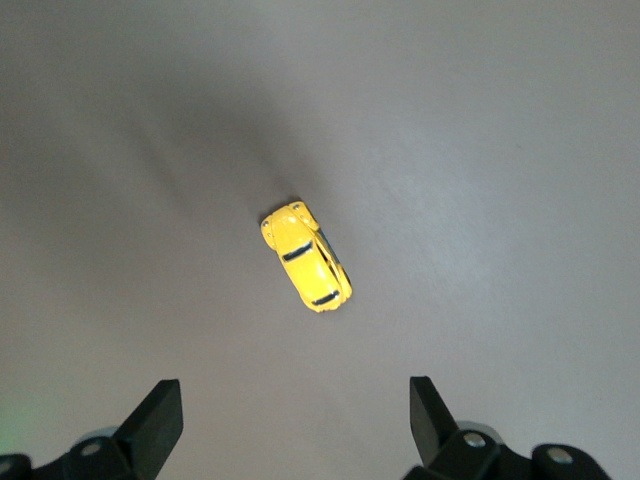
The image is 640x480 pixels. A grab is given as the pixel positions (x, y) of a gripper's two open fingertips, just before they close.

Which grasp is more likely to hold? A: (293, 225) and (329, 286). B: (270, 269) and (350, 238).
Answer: B

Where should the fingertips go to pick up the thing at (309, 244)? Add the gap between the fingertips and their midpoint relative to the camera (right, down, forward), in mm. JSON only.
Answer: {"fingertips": [[280, 271], [338, 237]], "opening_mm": 63, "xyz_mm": [-12, 12, 353]}

